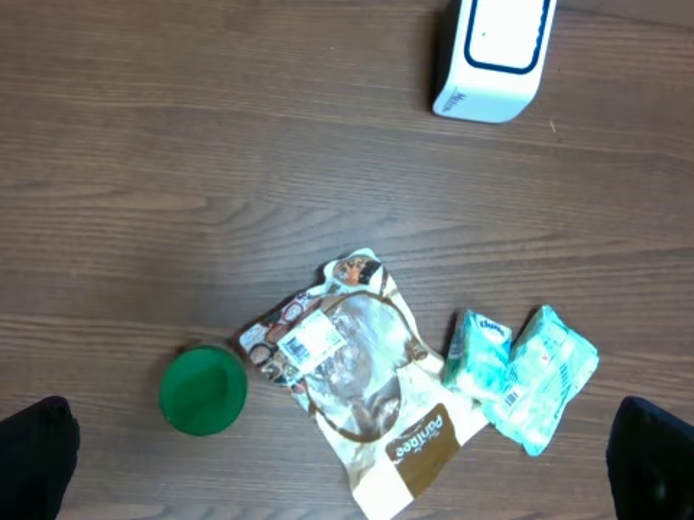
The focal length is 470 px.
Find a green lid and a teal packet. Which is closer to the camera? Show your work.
Green lid: pixel (203, 387), depth ~ 35.7 cm
Teal packet: pixel (479, 348), depth ~ 43.1 cm
Depths: 35.7 < 43.1
Closer to the camera: green lid
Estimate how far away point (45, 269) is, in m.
0.426
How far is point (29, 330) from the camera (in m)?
0.419
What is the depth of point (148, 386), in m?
0.428
